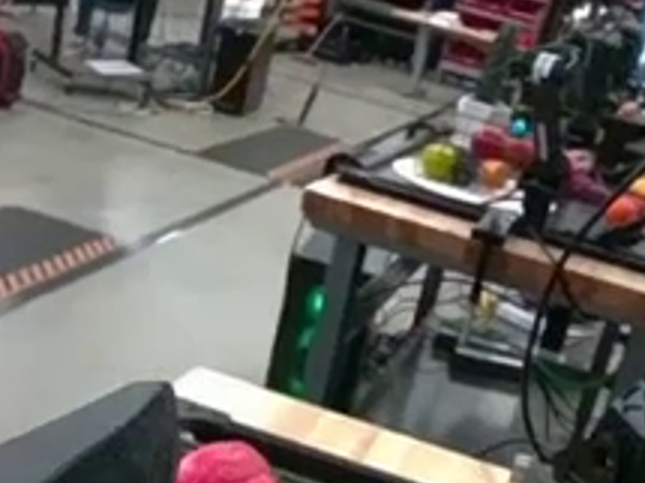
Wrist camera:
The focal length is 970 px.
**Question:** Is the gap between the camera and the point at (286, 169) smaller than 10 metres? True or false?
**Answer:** True

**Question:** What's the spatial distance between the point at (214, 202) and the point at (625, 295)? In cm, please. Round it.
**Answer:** About 304 centimetres

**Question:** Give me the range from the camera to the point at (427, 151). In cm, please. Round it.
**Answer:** About 209 centimetres

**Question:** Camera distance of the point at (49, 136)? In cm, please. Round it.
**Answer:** About 501 centimetres

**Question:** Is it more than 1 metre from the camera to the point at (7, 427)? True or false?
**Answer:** True

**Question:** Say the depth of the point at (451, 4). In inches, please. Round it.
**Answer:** About 218 inches

